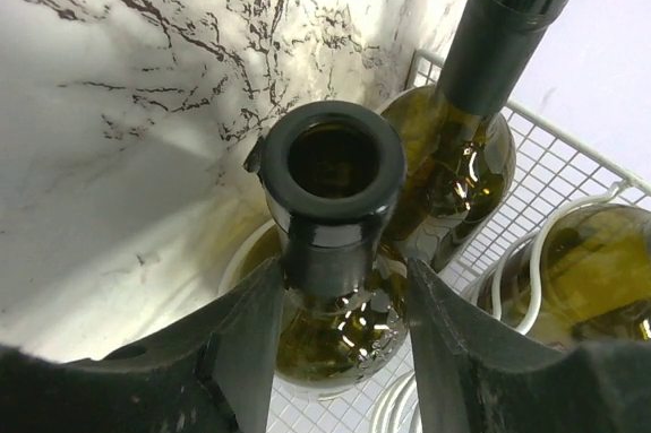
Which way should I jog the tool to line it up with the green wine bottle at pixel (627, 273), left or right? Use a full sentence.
The green wine bottle at pixel (627, 273) is positioned to the gripper's right.

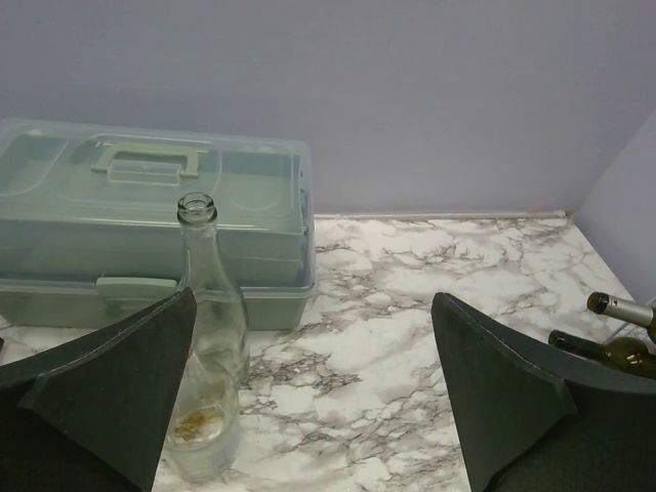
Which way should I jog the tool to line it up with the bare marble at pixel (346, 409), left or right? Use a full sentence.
The bare marble at pixel (346, 409) is positioned to the gripper's right.

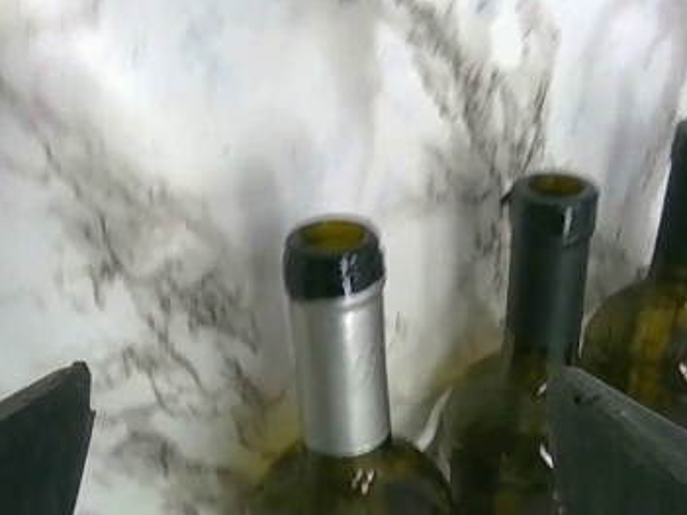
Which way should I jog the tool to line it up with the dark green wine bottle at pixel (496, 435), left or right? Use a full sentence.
The dark green wine bottle at pixel (496, 435) is positioned to the gripper's right.

